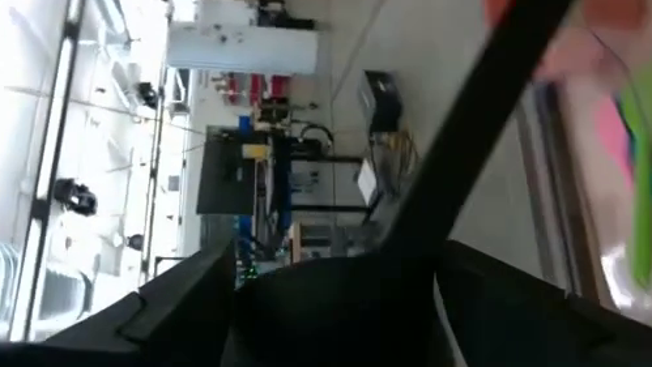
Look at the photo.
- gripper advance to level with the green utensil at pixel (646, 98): 29 centimeters
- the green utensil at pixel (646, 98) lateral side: right
